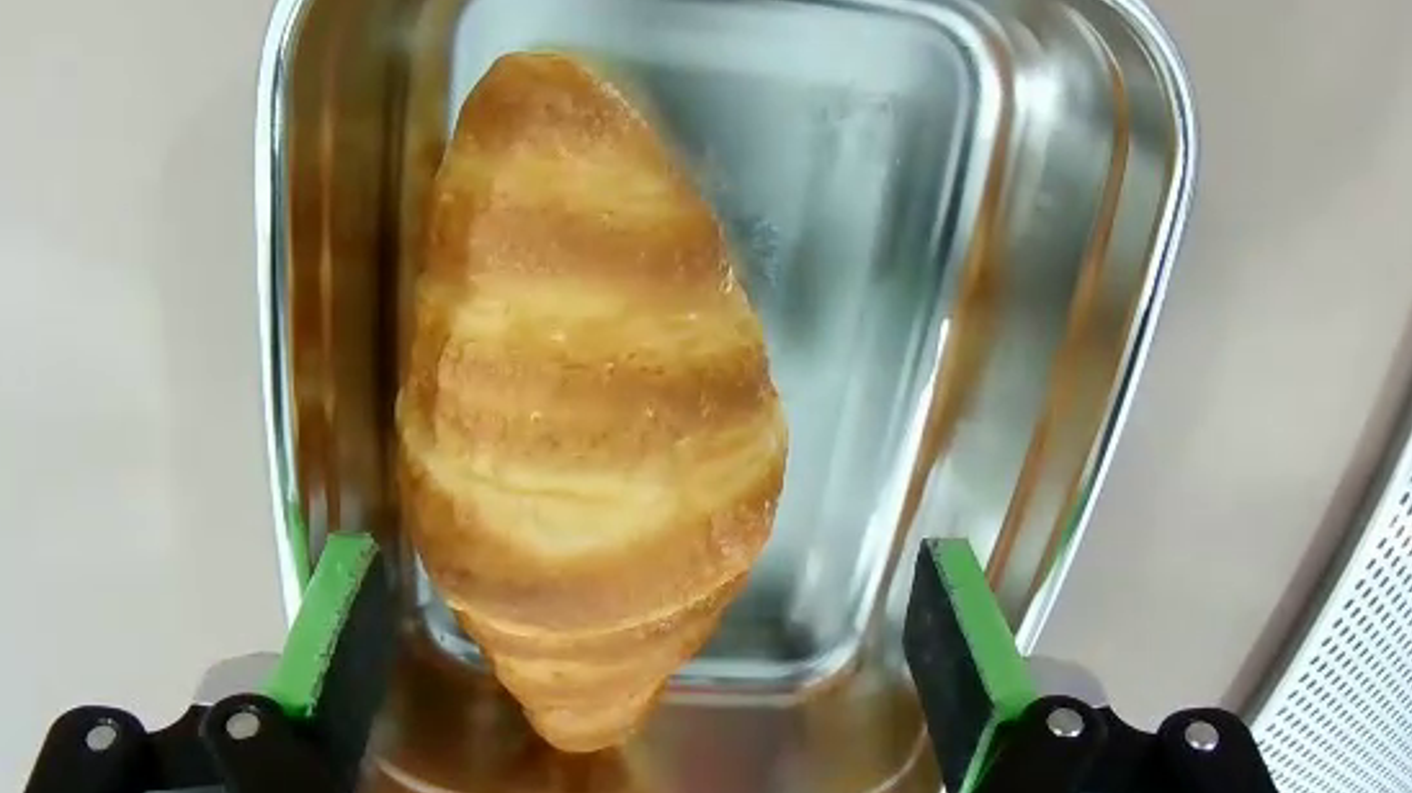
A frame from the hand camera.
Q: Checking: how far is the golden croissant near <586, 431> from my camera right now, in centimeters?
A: ~13.9cm
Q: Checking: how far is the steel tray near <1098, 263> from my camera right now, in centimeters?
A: ~13.4cm
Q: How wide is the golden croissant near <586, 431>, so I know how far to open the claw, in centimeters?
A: ~6.3cm
